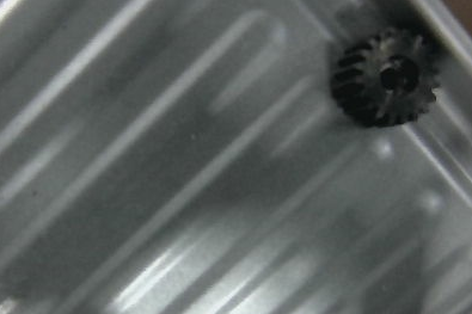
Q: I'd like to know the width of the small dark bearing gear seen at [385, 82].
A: 2.2cm.
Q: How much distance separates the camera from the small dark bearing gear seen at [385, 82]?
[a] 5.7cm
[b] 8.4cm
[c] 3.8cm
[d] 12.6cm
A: [d]
